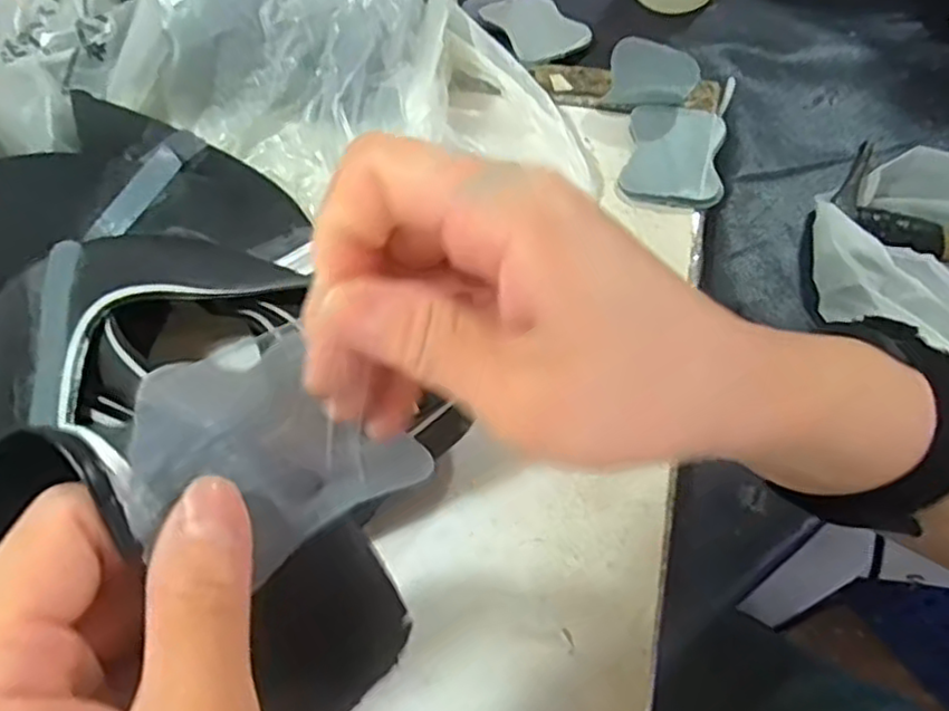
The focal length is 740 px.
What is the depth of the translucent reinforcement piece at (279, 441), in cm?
18.4
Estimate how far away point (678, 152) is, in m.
0.466
